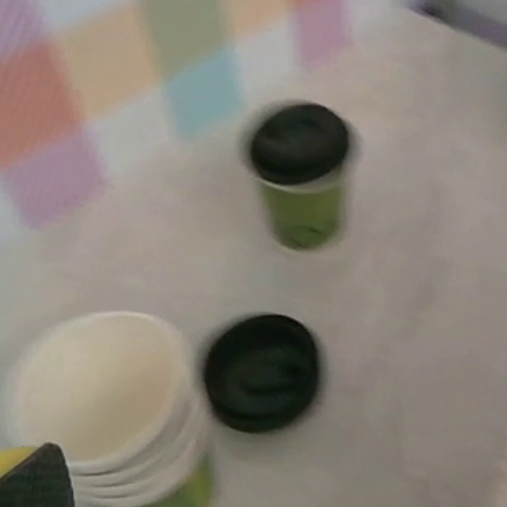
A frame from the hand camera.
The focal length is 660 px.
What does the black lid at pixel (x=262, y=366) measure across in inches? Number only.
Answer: 3.2
